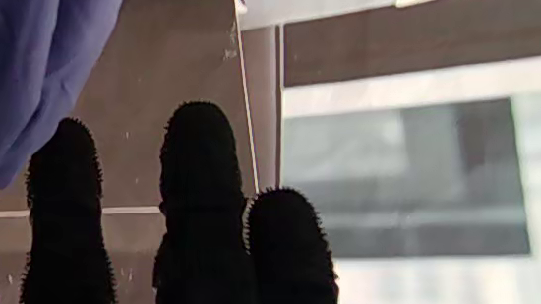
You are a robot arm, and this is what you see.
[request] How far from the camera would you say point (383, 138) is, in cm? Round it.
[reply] 46
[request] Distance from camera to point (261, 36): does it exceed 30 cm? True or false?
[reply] True
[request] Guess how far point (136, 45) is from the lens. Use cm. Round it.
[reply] 49
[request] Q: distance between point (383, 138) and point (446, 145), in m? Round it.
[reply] 0.04
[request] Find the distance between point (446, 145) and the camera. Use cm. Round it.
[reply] 45
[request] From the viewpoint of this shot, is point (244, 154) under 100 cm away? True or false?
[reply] True
